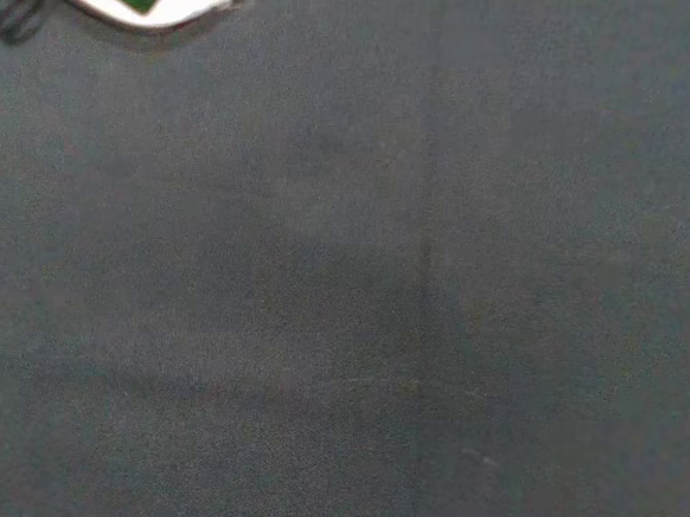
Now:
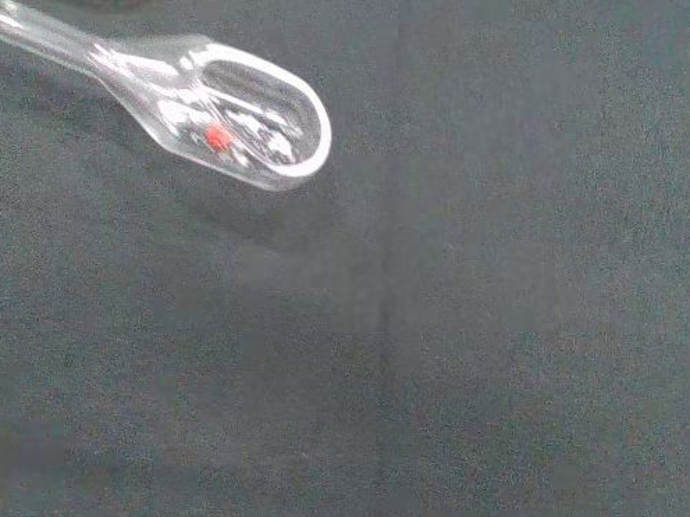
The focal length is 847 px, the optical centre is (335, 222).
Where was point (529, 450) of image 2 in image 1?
[553, 377]
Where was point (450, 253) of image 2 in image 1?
[483, 203]
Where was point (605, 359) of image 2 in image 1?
[626, 296]
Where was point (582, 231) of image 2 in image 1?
[606, 181]
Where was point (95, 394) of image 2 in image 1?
[173, 326]
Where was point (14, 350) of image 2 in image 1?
[105, 290]
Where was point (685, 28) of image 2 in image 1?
out of view
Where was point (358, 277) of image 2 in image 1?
[399, 225]
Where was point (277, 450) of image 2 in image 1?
[329, 375]
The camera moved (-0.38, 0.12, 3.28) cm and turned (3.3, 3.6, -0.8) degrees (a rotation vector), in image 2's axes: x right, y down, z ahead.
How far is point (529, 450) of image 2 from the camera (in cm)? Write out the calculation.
Same point in image 1: (553, 377)
Lens distortion: small
With the camera's turn undone = (553, 377) rotated by (-3.3, -3.6, 0.8) degrees = (497, 428)
Shift in x = 497 − 529 = -32 px
Pixels from centre = 497 − 335 = 162 px
Depth = (focal length × move right − pixels from centre × move ahead) ÷ shift = (847 × (-0.38) − 162 × 3.28) ÷ (-32) = (-321.86 − 531.36) ÷ (-32) = -853.22 ÷ (-32) = 26.7 cm
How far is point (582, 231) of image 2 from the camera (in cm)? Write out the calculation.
Same point in image 1: (606, 181)
Lens distortion: small
With the camera's turn undone = (606, 181) rotated by (-3.3, -3.6, 0.8) degrees = (548, 233)
Shift in x = 548 − 582 = -34 px
Pixels from centre = 548 − 335 = 213 px
Depth = (focal length × move right − pixels from centre × move ahead) ÷ shift = (847 × (-0.38) − 213 × 3.28) ÷ (-34) = (-321.86 − 698.64) ÷ (-34) = -1020.5 ÷ (-34) = 30.0 cm
